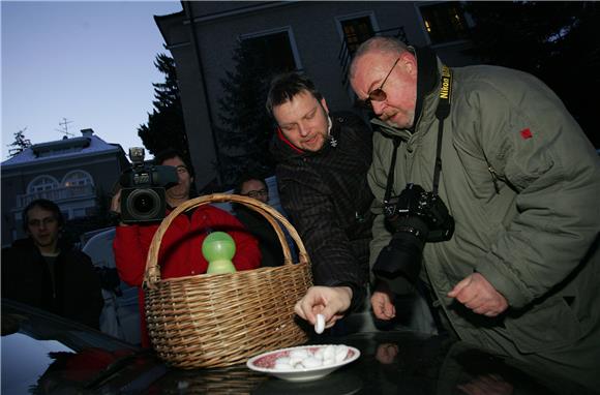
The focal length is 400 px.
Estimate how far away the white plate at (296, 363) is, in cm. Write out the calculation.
Opposite edges: (246, 365), (360, 355)
Real size ≈ 28.4 cm
Size in pixels = √((360 − 246)² + (365 − 355)²) = 114 px
Depth = focal length × real size / size in pixels = 400 × 28.4 / 114 = 99.6 cm
